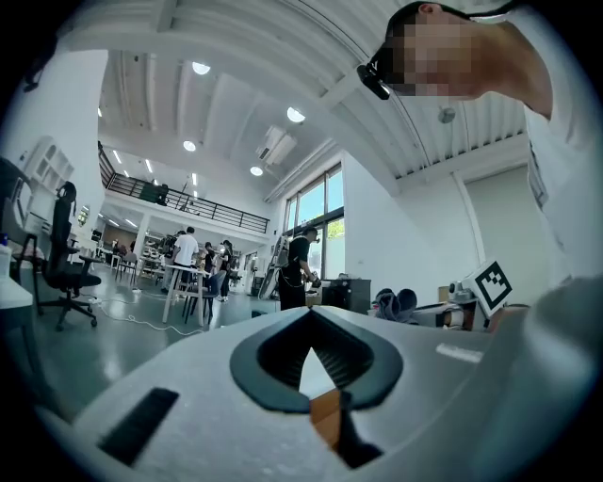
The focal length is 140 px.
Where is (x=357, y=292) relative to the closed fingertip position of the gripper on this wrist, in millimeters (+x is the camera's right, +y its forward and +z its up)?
(715, 1697, -684)

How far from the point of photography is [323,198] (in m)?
4.53

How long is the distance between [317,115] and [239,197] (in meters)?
6.21

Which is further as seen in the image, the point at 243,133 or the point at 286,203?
the point at 286,203

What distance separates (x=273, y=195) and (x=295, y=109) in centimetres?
563.2

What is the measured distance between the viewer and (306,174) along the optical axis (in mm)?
5008

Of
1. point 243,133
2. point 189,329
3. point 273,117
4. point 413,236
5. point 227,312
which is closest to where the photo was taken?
point 189,329

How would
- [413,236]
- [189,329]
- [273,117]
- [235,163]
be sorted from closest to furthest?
1. [189,329]
2. [413,236]
3. [273,117]
4. [235,163]

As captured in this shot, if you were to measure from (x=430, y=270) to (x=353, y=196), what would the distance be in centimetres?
222.4

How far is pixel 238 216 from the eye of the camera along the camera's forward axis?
6234 millimetres

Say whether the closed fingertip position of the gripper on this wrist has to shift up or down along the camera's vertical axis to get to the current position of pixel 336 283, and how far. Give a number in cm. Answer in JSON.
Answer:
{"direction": "down", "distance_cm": 60.1}

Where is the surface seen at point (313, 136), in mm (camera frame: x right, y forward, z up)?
(296, 4279, 3558)

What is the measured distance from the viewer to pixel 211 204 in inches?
223.45

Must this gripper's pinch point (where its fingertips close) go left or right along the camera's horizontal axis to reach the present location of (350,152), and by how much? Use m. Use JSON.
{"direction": "right", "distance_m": 0.578}

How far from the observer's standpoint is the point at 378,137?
5.080 ft

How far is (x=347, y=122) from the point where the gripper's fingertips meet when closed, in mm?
1933

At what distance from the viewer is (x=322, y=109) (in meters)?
1.13

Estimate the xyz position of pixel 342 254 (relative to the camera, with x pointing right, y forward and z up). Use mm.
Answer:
(951, 3488, -406)

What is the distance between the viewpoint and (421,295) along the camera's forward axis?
170.9cm

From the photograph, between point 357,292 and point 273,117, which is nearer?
point 357,292

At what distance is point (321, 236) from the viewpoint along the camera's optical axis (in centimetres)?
418.6

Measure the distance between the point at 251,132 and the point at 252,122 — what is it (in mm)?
406

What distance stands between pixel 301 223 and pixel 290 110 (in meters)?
3.66

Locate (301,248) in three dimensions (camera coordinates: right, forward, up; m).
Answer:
(-0.045, 1.750, -0.118)

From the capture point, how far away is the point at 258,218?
6.77 meters

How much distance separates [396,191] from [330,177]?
2.77 meters

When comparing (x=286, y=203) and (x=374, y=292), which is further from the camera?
(x=286, y=203)
